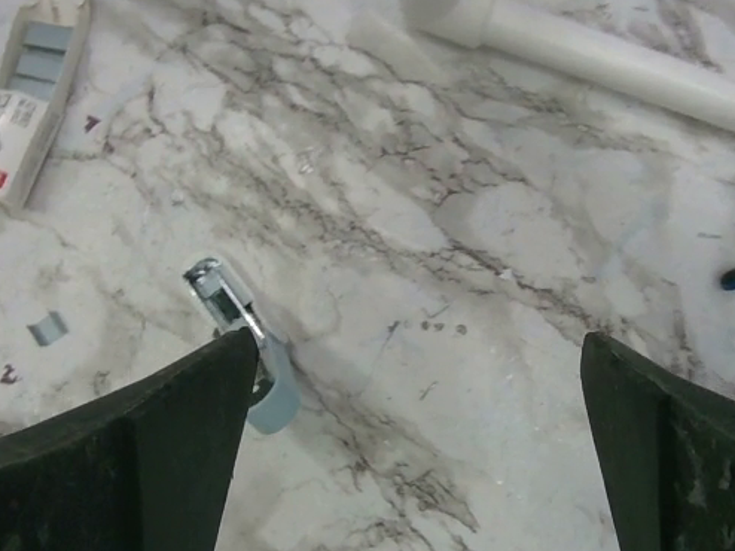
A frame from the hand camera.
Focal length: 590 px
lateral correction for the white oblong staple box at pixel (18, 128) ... Left.
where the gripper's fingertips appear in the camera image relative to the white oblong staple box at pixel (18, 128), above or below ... Below.
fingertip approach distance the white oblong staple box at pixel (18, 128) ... 158 mm.
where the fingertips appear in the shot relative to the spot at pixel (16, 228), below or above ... Below.
